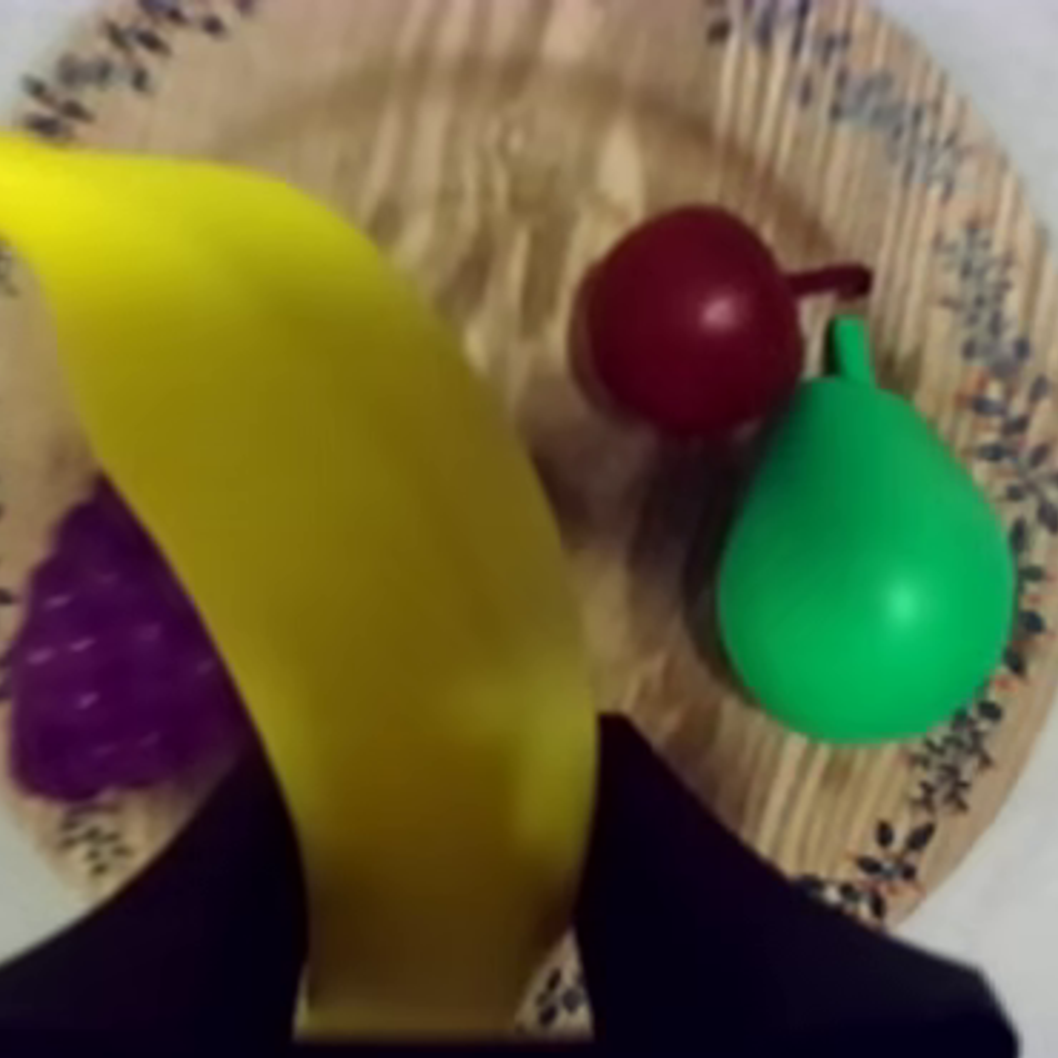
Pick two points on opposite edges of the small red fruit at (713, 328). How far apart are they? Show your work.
Physical size ≈ 5.1 cm
Opposite edges: (590, 272), (798, 367)
Size in the image = √((798 - 590)² + (367 - 272)²) = 229 px
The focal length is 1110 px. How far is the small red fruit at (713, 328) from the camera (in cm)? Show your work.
Depth = focal length × physical size / size in the image = 1110 × 5.1 / 229 = 24.7 cm
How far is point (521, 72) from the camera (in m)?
0.262
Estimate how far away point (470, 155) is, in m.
0.270
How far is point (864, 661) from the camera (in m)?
0.215
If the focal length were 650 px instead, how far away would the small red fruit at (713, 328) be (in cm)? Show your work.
Depth = focal length × physical size / size in the image = 650 × 5.1 / 229 = 14.5 cm
